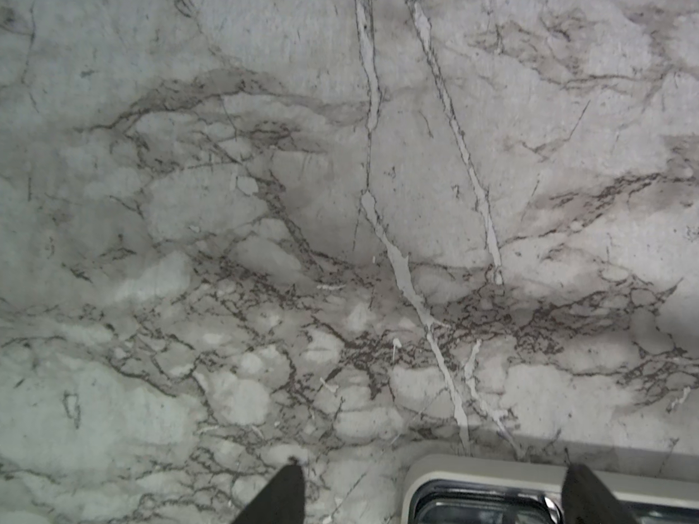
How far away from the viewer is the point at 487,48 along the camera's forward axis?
186 millimetres

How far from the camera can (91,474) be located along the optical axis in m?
0.206

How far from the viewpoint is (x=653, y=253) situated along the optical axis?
6.43 inches

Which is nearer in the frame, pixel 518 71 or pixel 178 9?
pixel 518 71

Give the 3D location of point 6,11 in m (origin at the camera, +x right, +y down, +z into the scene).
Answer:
(-0.165, -0.116, 0.229)

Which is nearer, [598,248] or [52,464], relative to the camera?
[598,248]

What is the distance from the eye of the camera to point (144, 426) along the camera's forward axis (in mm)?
203

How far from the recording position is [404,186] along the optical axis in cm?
18.8

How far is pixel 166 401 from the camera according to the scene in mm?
202

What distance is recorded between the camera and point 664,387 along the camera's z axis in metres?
0.158

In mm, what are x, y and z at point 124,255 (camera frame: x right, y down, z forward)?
(-107, -3, 211)

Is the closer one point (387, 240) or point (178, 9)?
point (387, 240)

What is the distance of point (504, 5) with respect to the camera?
185 mm

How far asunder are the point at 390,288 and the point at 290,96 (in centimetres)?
10.5

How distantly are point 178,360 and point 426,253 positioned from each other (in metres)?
0.131

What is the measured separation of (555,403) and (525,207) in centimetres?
9.3

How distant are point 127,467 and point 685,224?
0.299 metres

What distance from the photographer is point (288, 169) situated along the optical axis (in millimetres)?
199

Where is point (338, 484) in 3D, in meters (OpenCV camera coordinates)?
(-0.004, 0.101, 0.184)

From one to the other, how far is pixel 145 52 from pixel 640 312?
0.913 ft

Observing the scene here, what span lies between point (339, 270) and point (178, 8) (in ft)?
0.492
